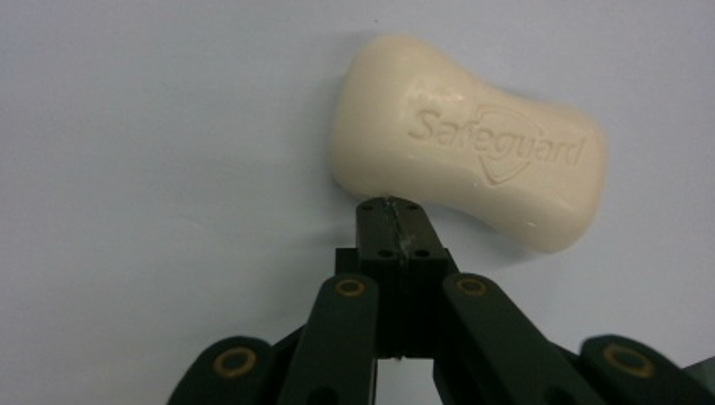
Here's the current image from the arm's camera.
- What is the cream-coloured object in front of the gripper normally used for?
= Washing hands and body
- Could you check which is nearer to the camera, the surface at (274, 193) or the surface at (560, 255)?
= surface at (274, 193)
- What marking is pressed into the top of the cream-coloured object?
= It has the word "Safeguard" and a shield outline pressed into it.
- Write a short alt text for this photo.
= A black robot gripper with closed jaws points toward a cream-coloured bar on a plain pale surface.
- The soap at (467, 157) closer than 300 millimetres to the lens? (yes/no)
= Yes.
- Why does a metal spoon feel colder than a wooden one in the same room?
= Metal conducts heat away from your hand faster than wood does.
